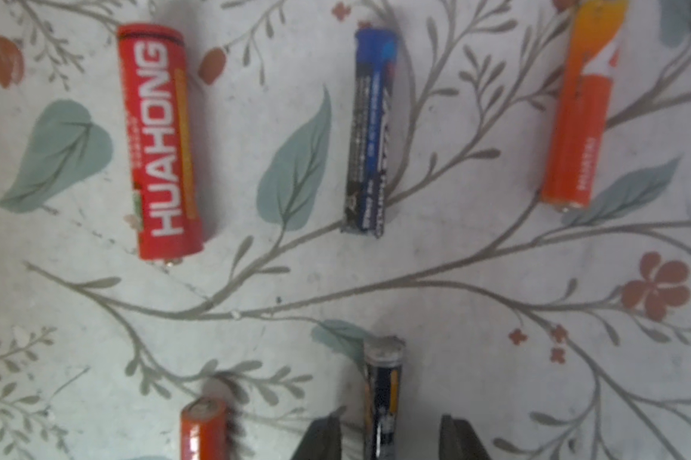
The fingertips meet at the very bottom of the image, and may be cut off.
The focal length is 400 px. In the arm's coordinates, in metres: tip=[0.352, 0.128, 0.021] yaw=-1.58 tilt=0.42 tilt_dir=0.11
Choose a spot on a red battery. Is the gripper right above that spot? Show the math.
Red battery: at (152, 53)
Going straight down, the gripper lands at: (391, 445)
Gap right in the image ≈ -0.051 m
Gap up in the image ≈ 0.083 m
Image right, in the arm's axes = (cos(yaw), sin(yaw)) = (cos(-1.58), sin(-1.58)) = (-0.009, -1.000)
Image up, in the arm's axes = (-sin(yaw), cos(yaw)) = (1.000, -0.009)
Move = gap right * image right + gap up * image up = -0.051 * (-0.009, -1.000) + 0.083 * (1.000, -0.009) = (0.083, 0.050) m
Target = tip + move = (0.352, 0.128) + (0.083, 0.050) = (0.435, 0.178) m
Distance to move = sqrt(0.083^2 + 0.050^2) = 0.097 m
Lined up (within 0.02 m)? 0.097 >= 0.02, so no
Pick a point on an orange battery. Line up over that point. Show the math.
Orange battery: at (594, 49)
Going straight down, the gripper lands at: (391, 445)
Gap right in the image ≈ 0.042 m
Gap up in the image ≈ 0.084 m
Image right, in the arm's axes = (cos(yaw), sin(yaw)) = (cos(-1.58), sin(-1.58)) = (-0.009, -1.000)
Image up, in the arm's axes = (-sin(yaw), cos(yaw)) = (1.000, -0.009)
Move = gap right * image right + gap up * image up = 0.042 * (-0.009, -1.000) + 0.084 * (1.000, -0.009) = (0.084, -0.043) m
Target = tip + move = (0.352, 0.128) + (0.084, -0.043) = (0.436, 0.085) m
Distance to move = sqrt(0.084^2 + (-0.043)^2) = 0.094 m
Lined up before moving (within 0.02 m)? 0.094 >= 0.02, so no
